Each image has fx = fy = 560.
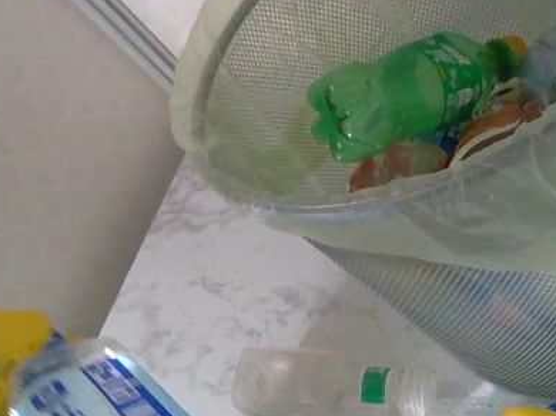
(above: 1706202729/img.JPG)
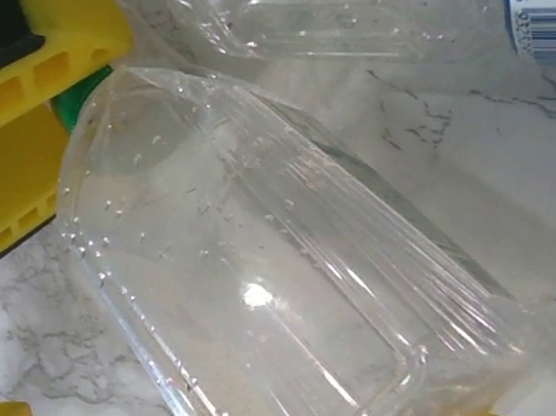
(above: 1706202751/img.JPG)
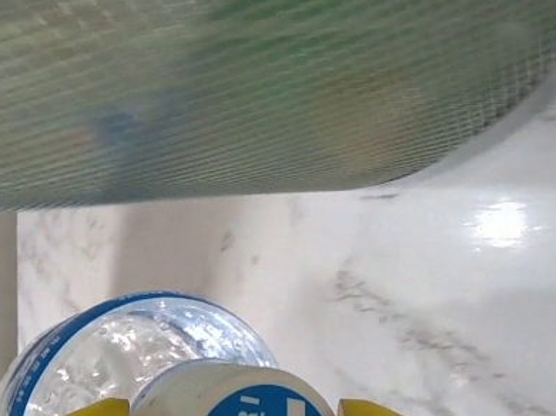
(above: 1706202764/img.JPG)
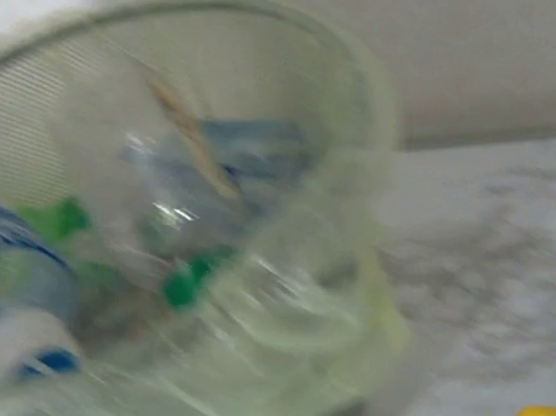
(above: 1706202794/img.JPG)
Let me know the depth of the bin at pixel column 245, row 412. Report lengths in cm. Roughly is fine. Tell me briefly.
It's roughly 20 cm from the lens.

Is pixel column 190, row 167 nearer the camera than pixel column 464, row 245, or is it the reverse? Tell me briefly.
Pixel column 190, row 167 is nearer the lens.

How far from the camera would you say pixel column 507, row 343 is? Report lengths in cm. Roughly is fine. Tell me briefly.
Its depth is about 45 cm.

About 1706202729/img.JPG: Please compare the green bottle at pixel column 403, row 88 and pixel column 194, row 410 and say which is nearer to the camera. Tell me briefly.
Going with the green bottle at pixel column 403, row 88.

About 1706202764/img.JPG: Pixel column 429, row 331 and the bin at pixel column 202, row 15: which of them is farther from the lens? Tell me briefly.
Pixel column 429, row 331 is the more distant one.

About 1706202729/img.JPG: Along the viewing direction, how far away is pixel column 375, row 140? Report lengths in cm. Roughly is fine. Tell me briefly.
Depth: 35 cm.

